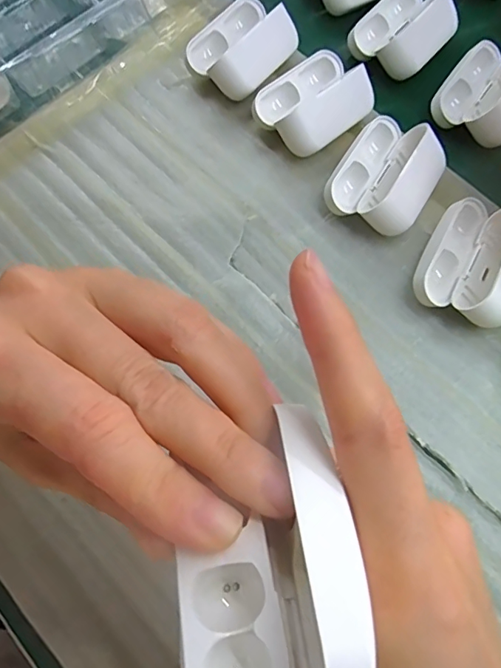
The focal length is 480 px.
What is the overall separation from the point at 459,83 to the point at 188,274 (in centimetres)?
20.9

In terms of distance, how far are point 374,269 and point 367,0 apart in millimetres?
198

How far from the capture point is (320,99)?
0.274 m

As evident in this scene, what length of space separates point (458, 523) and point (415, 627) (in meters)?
0.032

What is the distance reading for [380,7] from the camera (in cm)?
31.7

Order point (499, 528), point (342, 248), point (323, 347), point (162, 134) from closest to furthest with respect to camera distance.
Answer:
point (323, 347) → point (499, 528) → point (342, 248) → point (162, 134)

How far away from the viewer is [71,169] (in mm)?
295

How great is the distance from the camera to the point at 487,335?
0.257m

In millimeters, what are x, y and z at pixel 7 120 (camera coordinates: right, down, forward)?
(-157, -138, 307)

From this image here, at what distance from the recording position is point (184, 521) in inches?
4.04

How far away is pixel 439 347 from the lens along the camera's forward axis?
0.255m

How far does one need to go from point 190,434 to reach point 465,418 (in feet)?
0.591

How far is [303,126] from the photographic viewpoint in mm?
273

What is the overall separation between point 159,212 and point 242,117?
0.287 feet

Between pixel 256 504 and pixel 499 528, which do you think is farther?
pixel 499 528

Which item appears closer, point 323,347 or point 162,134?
point 323,347

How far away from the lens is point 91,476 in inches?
4.01

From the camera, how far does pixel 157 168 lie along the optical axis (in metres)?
0.297

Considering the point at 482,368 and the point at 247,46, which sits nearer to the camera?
the point at 482,368

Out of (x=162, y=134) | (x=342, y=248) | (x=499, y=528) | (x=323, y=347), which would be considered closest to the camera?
(x=323, y=347)

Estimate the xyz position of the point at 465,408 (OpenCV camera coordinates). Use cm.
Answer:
(10.9, 3.8, 24.1)

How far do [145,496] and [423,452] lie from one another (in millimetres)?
173

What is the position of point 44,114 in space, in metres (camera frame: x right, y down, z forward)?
(-0.132, -0.141, 0.306)
